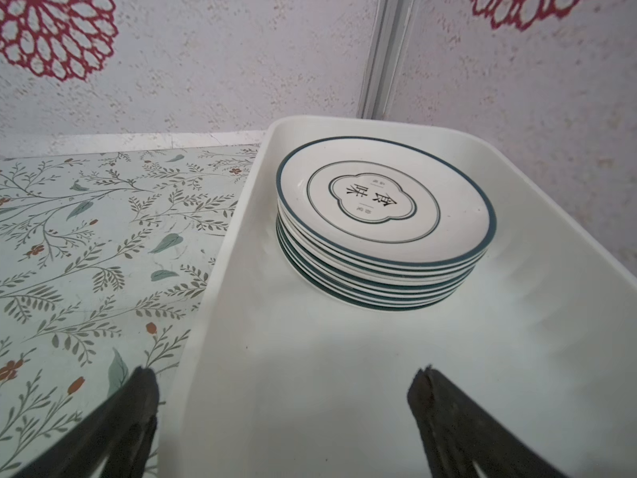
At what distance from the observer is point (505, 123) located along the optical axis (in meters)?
0.299

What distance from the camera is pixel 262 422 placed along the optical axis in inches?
6.15

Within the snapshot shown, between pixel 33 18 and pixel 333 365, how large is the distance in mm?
498

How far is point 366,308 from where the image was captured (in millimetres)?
213

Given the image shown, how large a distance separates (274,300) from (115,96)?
0.387 meters

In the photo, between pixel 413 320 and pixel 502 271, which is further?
pixel 502 271

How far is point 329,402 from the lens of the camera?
0.172m

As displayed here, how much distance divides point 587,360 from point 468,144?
0.220m

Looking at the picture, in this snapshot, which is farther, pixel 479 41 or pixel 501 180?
pixel 479 41

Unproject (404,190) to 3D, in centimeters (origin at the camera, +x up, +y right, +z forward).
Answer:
(4.2, 7.7, 25.4)

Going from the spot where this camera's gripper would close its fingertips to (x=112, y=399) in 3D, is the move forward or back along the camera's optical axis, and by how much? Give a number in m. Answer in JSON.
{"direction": "back", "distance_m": 0.024}

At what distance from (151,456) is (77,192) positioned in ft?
0.954

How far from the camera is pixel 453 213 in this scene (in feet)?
0.777

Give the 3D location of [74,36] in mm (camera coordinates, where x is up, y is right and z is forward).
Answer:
(244, -316, 307)

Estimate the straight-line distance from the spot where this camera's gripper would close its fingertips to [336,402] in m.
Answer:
0.093

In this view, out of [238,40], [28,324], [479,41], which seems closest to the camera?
[28,324]

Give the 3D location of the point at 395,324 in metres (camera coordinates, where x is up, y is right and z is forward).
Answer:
(-0.063, 0.059, 0.220)

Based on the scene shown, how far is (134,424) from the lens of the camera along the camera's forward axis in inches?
3.04

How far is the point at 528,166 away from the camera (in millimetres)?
284

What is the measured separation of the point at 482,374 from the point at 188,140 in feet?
1.511

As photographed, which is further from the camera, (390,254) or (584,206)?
(584,206)

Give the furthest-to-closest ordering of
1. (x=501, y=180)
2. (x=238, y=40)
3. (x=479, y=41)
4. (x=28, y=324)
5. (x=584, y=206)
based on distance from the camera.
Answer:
(x=238, y=40) → (x=479, y=41) → (x=501, y=180) → (x=584, y=206) → (x=28, y=324)

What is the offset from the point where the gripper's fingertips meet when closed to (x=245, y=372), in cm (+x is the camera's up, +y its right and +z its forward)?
(-3.3, -3.9, 7.8)

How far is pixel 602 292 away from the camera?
189mm

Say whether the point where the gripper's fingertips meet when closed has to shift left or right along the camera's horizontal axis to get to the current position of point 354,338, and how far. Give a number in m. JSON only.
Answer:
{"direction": "right", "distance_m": 0.036}

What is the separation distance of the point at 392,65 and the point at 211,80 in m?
0.286

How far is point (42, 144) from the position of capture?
1.152 ft
